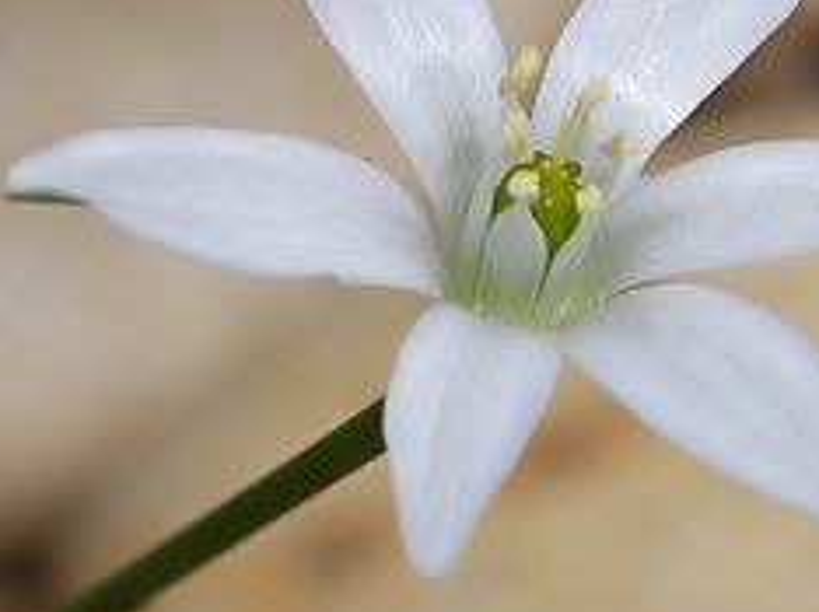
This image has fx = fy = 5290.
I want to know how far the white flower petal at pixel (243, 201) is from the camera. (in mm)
195
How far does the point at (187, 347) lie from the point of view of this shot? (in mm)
340
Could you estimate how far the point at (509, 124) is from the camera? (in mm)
206
